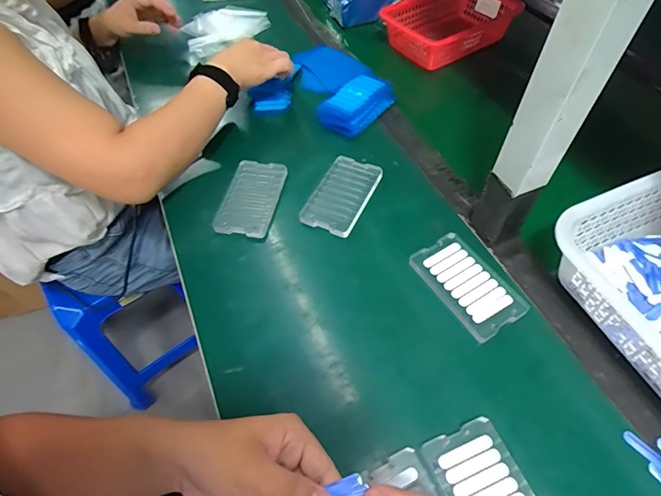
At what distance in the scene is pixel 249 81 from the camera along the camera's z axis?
599 millimetres

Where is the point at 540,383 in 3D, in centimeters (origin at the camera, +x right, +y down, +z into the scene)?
(20.5, 13.2, 40.1)

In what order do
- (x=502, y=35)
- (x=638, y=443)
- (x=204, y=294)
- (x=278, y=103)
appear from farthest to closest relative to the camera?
(x=502, y=35) → (x=278, y=103) → (x=204, y=294) → (x=638, y=443)

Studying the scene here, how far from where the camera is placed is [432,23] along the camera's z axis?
80.9 cm

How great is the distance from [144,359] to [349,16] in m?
0.992

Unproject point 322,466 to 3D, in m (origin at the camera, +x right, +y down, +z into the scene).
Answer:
(-0.006, 0.160, 0.300)

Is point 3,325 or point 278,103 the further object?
point 3,325

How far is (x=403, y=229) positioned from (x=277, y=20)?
1.821 ft

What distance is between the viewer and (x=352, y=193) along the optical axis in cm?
53.6

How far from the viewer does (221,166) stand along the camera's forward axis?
23.58 inches

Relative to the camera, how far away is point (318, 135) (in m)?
0.617

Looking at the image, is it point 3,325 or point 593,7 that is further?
point 3,325

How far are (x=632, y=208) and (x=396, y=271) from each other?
0.272 m

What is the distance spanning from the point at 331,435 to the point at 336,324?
0.113 m

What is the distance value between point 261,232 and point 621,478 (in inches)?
17.16

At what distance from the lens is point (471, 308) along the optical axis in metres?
0.438

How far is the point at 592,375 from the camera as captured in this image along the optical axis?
40.4cm

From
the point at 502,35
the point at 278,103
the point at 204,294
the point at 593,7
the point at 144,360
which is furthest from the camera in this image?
the point at 144,360

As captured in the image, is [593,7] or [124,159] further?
[124,159]

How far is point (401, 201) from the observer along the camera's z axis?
54.5 cm

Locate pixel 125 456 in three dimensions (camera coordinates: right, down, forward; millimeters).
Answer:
(-156, 159, 314)

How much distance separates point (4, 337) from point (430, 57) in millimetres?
1411

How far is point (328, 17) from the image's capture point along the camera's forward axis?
878mm
